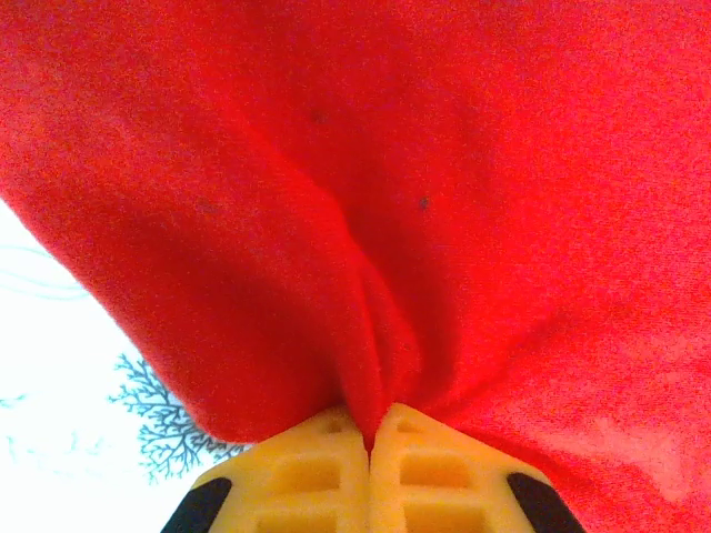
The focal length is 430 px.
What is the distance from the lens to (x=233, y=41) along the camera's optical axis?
0.075 metres

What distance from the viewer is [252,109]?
0.258 ft

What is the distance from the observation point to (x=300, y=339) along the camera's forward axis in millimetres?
86

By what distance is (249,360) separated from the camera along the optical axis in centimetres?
8.8

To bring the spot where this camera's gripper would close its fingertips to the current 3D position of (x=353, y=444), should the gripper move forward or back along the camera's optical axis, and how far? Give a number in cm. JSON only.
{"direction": "back", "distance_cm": 2.1}

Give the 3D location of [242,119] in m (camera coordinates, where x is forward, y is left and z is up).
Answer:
(0.077, 0.021, 0.027)

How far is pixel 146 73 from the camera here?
0.071 meters

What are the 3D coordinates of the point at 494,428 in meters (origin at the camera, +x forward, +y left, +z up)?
(0.103, -0.032, -0.038)

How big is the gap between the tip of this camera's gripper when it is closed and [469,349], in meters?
0.028

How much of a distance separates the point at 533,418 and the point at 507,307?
3.0 cm

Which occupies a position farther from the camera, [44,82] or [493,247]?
[493,247]

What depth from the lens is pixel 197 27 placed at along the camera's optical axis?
7.2 centimetres

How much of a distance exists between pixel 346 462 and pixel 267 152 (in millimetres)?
55

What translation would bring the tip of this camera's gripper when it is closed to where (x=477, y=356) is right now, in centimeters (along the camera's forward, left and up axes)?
(0.3, -2.5, 1.4)

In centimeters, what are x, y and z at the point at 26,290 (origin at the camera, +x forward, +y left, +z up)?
(7.7, 6.0, -0.4)

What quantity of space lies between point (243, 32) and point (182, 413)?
0.244 ft

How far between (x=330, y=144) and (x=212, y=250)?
0.098ft

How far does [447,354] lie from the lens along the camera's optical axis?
9.5cm

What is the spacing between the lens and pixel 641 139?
9.1cm

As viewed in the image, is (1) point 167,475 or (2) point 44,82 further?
(1) point 167,475

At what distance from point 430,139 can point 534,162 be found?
0.075 feet

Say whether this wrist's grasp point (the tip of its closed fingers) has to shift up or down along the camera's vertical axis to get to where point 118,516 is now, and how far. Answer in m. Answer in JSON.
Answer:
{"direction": "down", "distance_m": 0.018}

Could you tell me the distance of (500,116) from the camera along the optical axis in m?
0.084

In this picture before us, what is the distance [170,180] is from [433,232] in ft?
0.165
